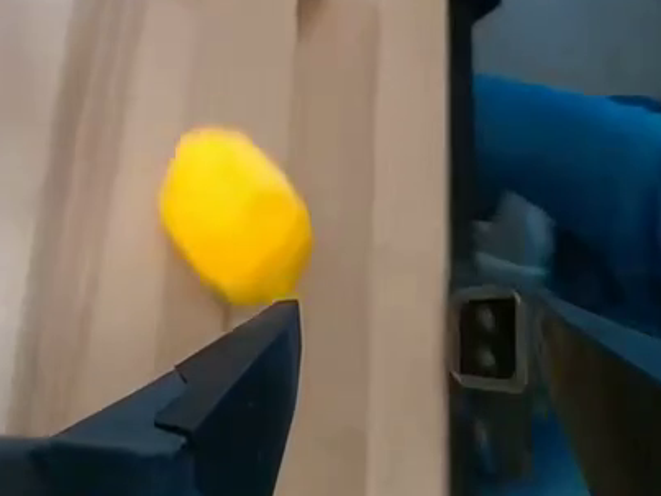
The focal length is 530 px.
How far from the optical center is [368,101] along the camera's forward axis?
0.883 ft

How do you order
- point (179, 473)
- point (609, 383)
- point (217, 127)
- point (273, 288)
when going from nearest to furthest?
point (179, 473) < point (609, 383) < point (273, 288) < point (217, 127)

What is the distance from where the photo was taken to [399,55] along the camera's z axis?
28.3 cm

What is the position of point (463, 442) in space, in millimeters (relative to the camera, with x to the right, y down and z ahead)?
(66, 97, 261)

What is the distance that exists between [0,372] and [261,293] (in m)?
0.090

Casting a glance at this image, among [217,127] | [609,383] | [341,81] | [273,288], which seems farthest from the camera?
[341,81]

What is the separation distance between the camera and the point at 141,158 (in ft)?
0.711

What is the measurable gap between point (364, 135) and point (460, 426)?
0.152 m

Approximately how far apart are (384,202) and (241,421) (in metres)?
0.202

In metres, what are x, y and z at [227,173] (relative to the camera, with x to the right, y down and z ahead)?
(-0.035, -0.026, 0.187)

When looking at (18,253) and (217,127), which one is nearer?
(18,253)

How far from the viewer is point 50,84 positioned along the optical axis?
0.677ft

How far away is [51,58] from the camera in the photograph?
208 millimetres

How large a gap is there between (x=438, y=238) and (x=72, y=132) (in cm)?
17.3

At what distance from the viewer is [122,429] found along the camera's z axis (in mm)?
60

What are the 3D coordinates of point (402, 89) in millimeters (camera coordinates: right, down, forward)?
(39, -85, 280)

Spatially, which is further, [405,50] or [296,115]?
[405,50]

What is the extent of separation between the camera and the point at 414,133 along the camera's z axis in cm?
27.9

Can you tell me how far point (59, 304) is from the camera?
19.7cm

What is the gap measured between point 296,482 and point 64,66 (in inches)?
7.45

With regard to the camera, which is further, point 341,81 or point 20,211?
point 341,81

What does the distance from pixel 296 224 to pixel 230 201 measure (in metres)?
0.024

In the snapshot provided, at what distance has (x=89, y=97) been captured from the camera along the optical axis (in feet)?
0.695
